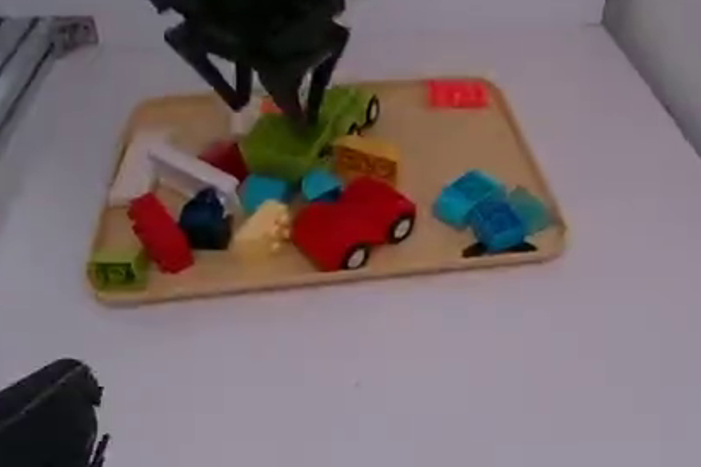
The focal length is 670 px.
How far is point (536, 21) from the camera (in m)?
0.859
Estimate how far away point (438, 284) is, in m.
0.517
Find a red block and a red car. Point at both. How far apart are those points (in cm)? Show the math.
Red block: pixel (164, 242), depth ≈ 49.8 cm
Red car: pixel (335, 233), depth ≈ 51.5 cm
Gap in the image plane ≈ 12.6 cm
Depth gap = 51.5 - 49.8 = 1.7 cm
Straight-line distance = sqrt(gap in the image plane^2 + depth gap^2) = sqrt(12.6^2 + 1.7^2) = 12.7 cm
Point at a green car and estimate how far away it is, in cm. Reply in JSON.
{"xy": [279, 149], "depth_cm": 57.3}
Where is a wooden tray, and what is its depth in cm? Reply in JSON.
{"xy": [441, 141], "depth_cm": 65.7}
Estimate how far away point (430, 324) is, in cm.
48.7
